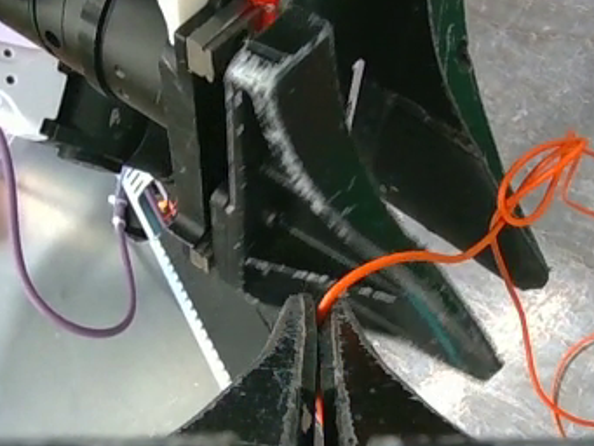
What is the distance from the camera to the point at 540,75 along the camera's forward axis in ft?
1.41

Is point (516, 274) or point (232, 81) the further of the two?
point (516, 274)

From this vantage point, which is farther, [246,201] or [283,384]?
[246,201]

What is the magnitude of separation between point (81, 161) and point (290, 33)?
43.0 centimetres

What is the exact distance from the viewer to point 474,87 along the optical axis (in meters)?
0.19

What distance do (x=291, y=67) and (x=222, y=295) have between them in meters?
0.45

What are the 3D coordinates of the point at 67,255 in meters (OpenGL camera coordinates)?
(-0.241, -0.034, -0.725)

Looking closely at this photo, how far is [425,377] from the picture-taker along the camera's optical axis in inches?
17.36

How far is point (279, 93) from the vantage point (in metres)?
0.13

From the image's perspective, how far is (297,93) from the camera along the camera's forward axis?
0.14 metres

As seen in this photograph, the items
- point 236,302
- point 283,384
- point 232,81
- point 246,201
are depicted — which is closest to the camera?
point 283,384

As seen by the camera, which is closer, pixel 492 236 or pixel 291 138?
pixel 291 138

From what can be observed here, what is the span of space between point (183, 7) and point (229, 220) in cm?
5.6

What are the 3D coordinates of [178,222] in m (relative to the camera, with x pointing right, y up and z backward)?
(-0.035, 0.000, -0.205)

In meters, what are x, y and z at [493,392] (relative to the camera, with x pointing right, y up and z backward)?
(0.120, -0.104, -0.410)

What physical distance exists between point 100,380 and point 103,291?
0.279 feet

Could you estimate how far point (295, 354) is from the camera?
10.9cm

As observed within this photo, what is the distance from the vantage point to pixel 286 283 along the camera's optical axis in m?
0.20

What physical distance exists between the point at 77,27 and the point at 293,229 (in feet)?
0.26

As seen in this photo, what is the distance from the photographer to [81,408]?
0.66m

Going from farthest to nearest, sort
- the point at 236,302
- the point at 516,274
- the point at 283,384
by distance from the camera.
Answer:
the point at 236,302
the point at 516,274
the point at 283,384

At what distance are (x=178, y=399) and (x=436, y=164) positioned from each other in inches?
16.94

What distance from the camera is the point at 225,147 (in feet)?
0.57
